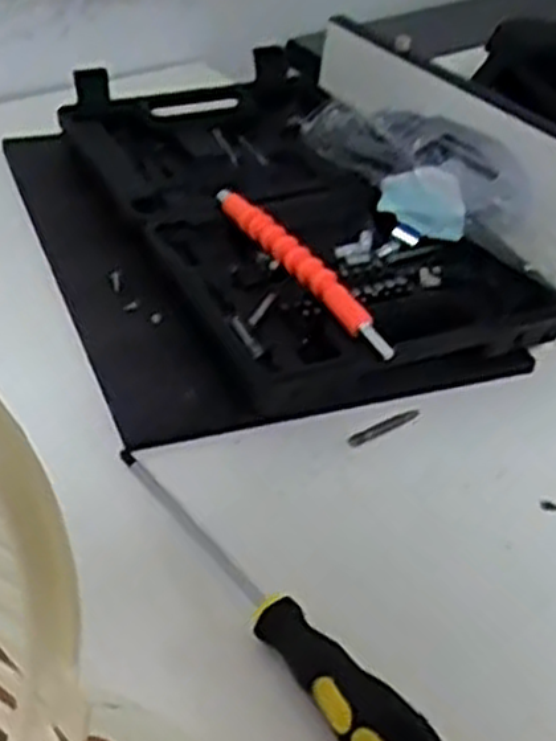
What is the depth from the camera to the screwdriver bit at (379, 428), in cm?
54.2
